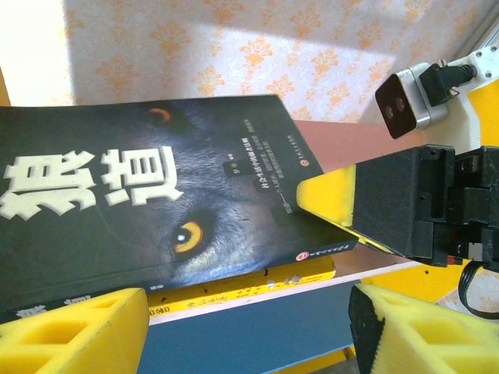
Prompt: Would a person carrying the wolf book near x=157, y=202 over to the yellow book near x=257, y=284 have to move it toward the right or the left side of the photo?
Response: Right

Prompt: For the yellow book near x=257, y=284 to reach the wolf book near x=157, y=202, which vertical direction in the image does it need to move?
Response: Up

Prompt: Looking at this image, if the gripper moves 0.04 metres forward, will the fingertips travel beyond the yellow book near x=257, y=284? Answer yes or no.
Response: No

